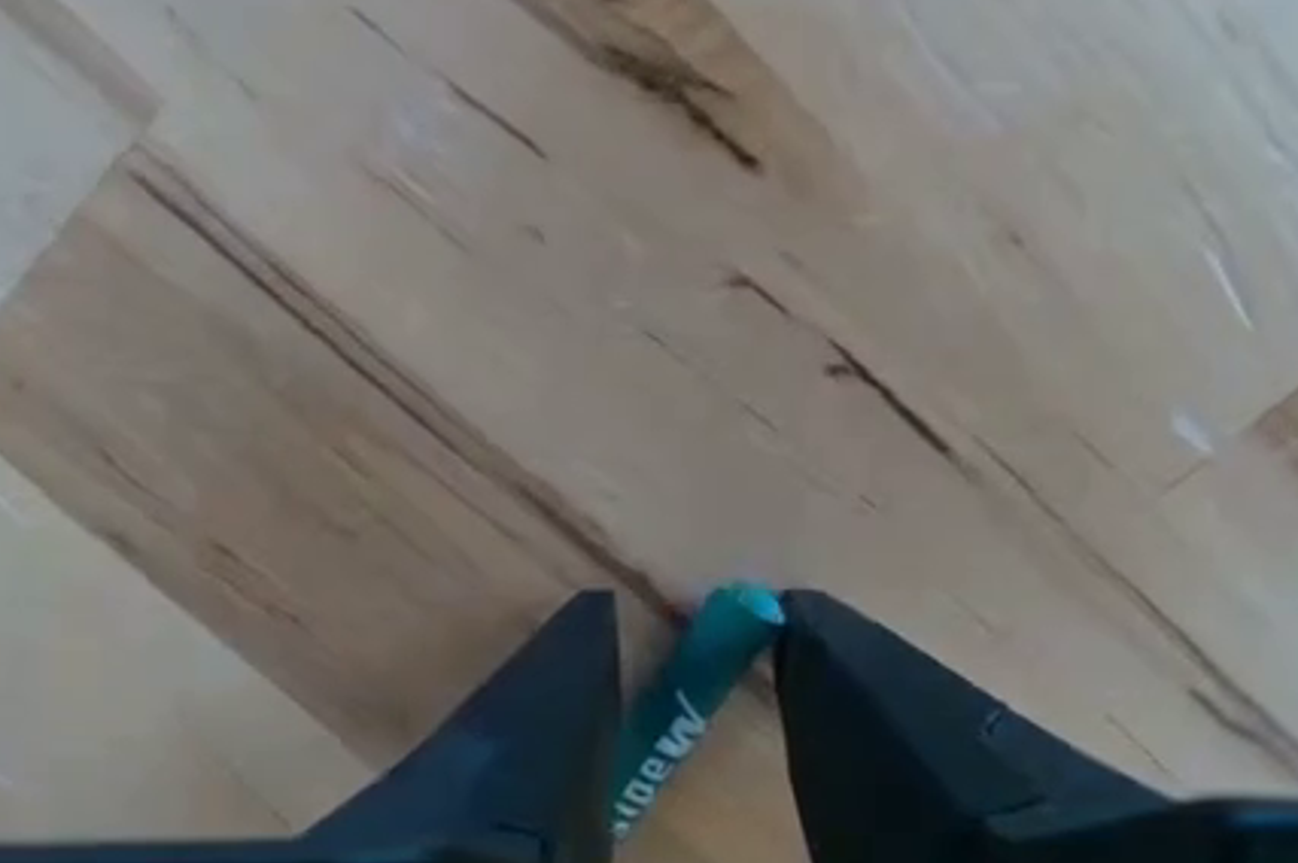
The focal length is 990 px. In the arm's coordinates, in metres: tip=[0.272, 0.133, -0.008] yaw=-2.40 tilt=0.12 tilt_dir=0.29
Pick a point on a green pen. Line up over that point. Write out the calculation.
Green pen: at (658, 755)
Spot straight below the gripper: (693, 630)
Error right in the image ≈ -0.003 m
Error up in the image ≈ -0.012 m
Image right, in the arm's axes = (cos(yaw), sin(yaw)) = (cos(-2.40), sin(-2.40)) = (-0.737, -0.675)
Image up, in the arm's axes = (-sin(yaw), cos(yaw)) = (0.675, -0.737)
Move = error right × image right + error up × image up = -0.003 × (-0.737, -0.675) + (-0.012) × (0.675, -0.737) = (-0.006, 0.011) m
Target = tip + move = (0.272, 0.133) + (-0.006, 0.011) = (0.266, 0.144) m
Distance to move = √((-0.006)² + 0.011²) = 0.013 m
Lined up before moving (within 0.02 m)? 0.013 < 0.02, so yes
